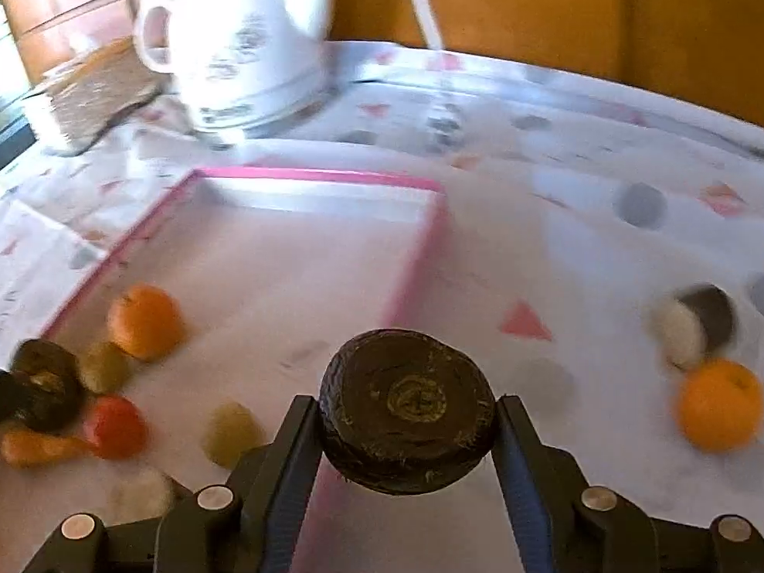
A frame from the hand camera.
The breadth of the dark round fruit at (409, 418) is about 0.040 m.
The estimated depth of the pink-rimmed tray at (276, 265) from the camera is 0.266 m.
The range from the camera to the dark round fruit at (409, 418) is 0.104 m.
